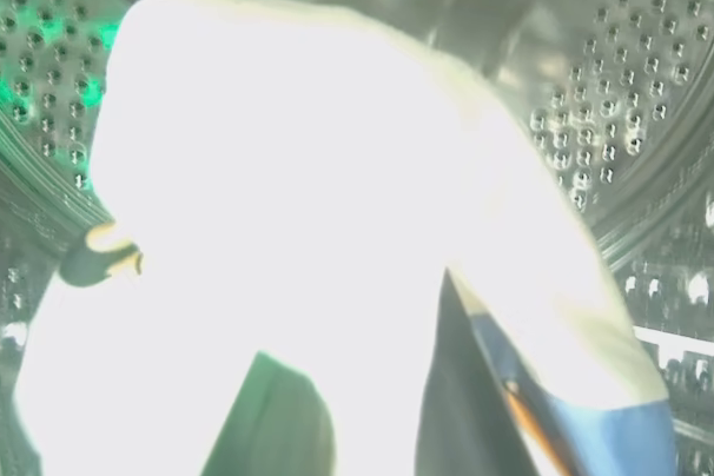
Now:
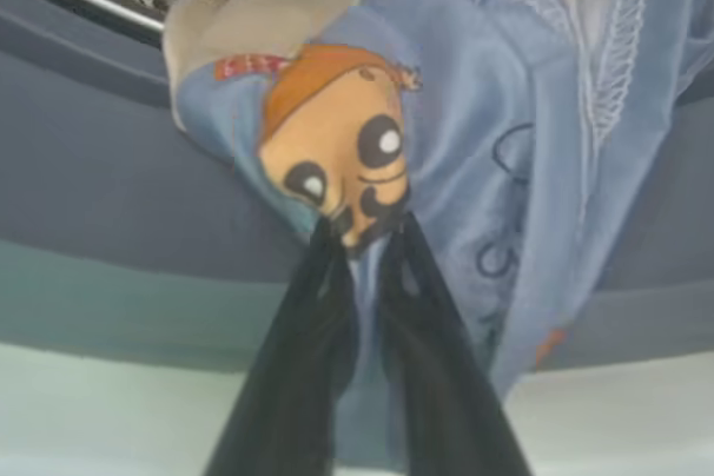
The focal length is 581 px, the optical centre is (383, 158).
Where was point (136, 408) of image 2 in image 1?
out of view
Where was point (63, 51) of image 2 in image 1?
out of view
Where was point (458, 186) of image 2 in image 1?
out of view
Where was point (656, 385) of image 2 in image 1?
out of view
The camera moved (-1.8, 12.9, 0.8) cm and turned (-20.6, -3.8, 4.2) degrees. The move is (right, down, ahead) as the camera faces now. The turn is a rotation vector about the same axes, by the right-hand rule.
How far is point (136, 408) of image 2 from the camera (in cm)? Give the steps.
Match in image 1: out of view, so can't triangulate
Estimated depth ≈ 13.0 cm
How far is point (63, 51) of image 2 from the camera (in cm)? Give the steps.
Match in image 1: out of view, so can't triangulate
Estimated depth ≈ 13.4 cm
